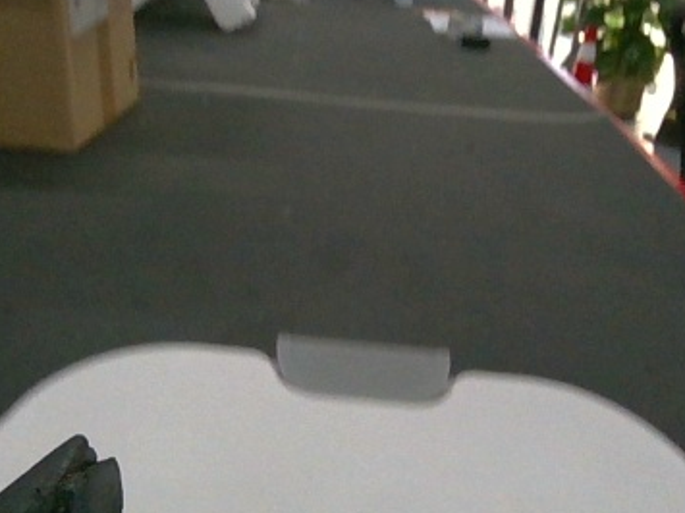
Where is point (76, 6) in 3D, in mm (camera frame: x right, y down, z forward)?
(-303, -284, 907)

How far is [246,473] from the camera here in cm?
23.1

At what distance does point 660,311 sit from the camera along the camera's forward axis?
703mm

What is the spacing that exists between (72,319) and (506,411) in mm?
442

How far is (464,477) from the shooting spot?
24.0cm

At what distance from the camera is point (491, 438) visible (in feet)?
0.844

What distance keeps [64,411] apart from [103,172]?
2.287 feet

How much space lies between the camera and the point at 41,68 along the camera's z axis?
0.900 m

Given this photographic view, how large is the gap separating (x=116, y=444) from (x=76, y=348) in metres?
0.366

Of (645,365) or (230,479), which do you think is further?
(645,365)

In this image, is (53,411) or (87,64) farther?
(87,64)

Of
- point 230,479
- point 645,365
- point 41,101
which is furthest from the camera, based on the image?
point 41,101

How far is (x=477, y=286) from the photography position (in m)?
0.723

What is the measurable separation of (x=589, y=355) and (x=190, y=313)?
12.97 inches

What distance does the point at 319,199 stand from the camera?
884mm

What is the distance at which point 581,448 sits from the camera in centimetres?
25.8

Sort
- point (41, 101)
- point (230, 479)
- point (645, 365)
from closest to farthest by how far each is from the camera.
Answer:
point (230, 479) → point (645, 365) → point (41, 101)

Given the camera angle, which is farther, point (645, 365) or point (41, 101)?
point (41, 101)

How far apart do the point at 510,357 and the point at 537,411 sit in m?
0.350

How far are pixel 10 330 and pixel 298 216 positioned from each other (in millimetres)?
329

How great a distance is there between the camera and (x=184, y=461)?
23.3 cm

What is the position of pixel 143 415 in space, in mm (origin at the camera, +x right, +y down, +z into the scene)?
(-64, 51, 249)

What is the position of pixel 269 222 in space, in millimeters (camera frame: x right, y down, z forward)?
(-77, -35, 818)
